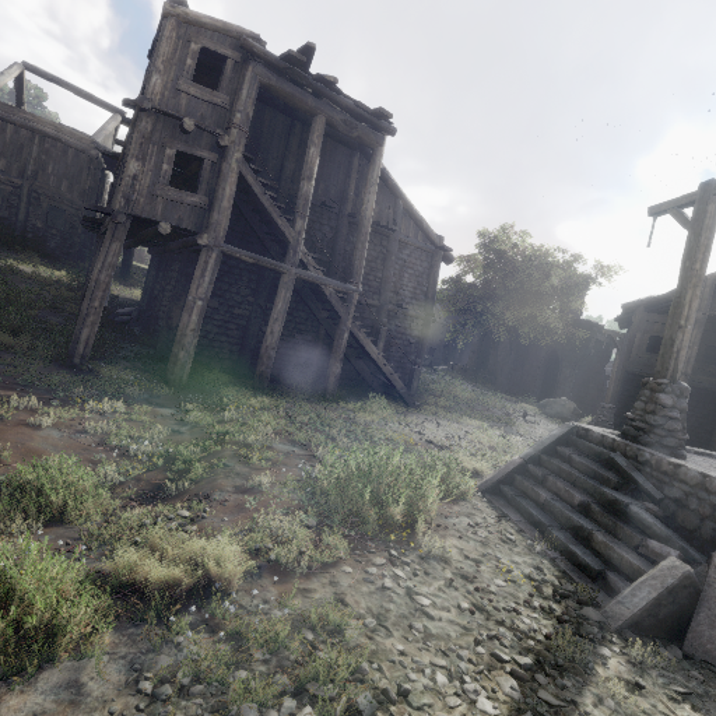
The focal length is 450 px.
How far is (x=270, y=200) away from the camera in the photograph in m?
13.0

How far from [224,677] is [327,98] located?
46.9 feet

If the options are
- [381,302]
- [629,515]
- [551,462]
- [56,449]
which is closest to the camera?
[629,515]

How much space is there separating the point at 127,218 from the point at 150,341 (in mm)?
4868

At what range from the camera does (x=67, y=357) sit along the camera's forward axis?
11.1 meters

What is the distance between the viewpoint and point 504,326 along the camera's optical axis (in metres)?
28.2

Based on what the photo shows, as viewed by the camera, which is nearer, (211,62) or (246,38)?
(246,38)

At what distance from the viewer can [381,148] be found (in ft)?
47.8

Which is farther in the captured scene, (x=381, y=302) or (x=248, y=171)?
(x=381, y=302)

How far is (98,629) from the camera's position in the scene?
313cm

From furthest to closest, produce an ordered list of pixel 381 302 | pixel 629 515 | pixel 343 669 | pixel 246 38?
1. pixel 381 302
2. pixel 246 38
3. pixel 629 515
4. pixel 343 669

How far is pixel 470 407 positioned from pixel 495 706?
1625 centimetres

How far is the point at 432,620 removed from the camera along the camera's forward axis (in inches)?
162

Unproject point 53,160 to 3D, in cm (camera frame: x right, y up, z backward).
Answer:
(-1436, 943, -2143)

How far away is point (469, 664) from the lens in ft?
11.9

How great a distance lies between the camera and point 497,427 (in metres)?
15.9

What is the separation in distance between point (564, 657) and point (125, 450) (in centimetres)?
708

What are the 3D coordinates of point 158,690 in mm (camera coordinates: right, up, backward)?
(-1186, -1981, -2812)

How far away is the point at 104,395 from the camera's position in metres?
9.96

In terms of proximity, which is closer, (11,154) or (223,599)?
(223,599)

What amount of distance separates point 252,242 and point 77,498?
10.8 metres

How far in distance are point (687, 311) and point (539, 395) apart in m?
28.1

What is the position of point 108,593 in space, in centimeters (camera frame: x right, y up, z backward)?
(-181, -171, -340)
